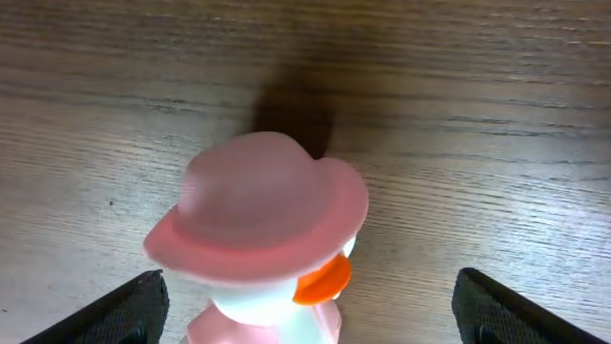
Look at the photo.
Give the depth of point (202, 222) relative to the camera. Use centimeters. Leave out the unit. 9
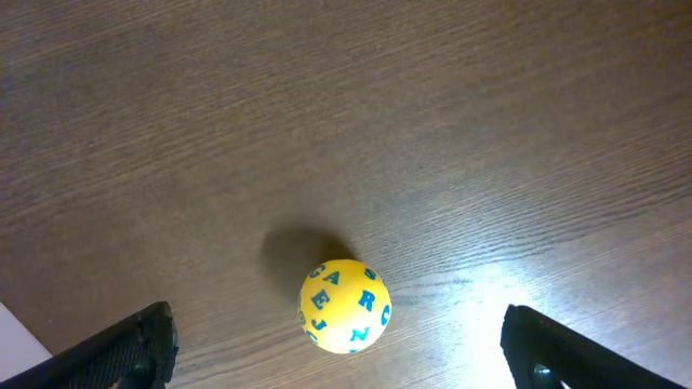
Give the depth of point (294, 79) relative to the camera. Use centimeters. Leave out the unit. 26
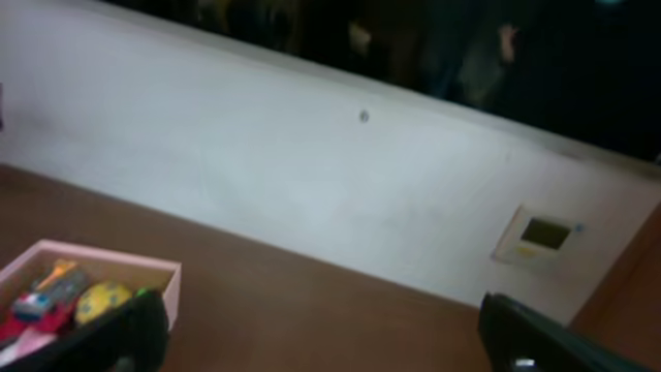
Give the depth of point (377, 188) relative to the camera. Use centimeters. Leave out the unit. 68
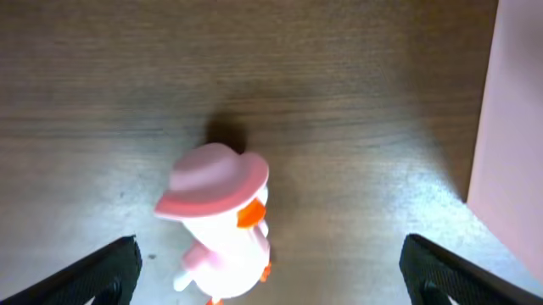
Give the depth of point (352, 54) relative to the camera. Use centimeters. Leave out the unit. 15
